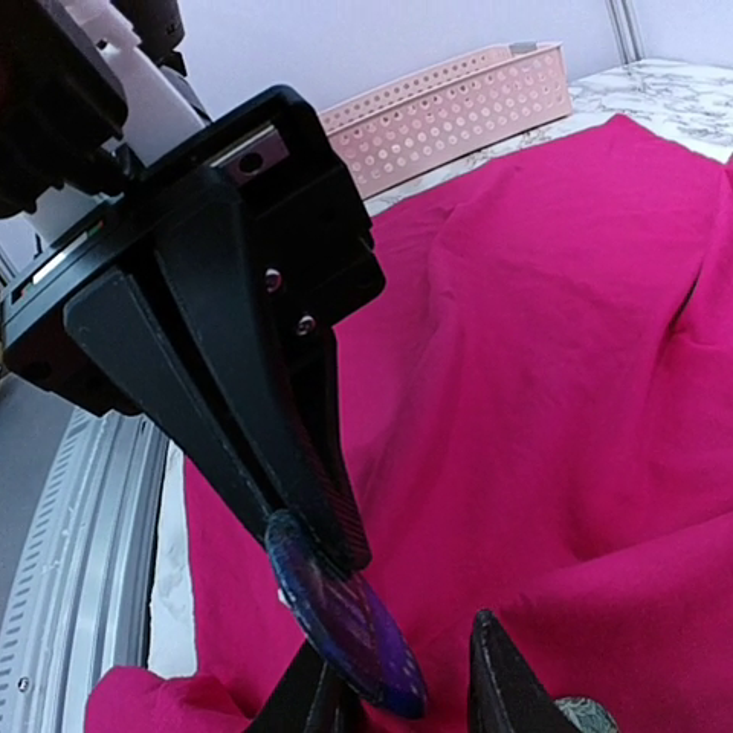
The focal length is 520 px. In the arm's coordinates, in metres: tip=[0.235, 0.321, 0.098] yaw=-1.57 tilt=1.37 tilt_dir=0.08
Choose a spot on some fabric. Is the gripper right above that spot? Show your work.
Fabric: at (613, 377)
Going straight down, the gripper lands at: (405, 632)
Gap right in the picture ~ 0.072 m
Gap up in the picture ~ 0.123 m
Picture right, in the arm's axes = (cos(yaw), sin(yaw)) = (cos(-1.57), sin(-1.57)) = (0.001, -1.000)
Picture up, in the arm's axes = (-sin(yaw), cos(yaw)) = (1.000, 0.001)
Move = gap right * picture right + gap up * picture up = 0.072 * (0.001, -1.000) + 0.123 * (1.000, 0.001) = (0.123, -0.072) m
Goal = tip + move = (0.235, 0.321) + (0.123, -0.072) = (0.358, 0.249) m
Distance to move = sqrt(0.123**2 + (-0.072)**2) = 0.143 m
Lined up (within 0.02 m)? 0.143 >= 0.02, so no
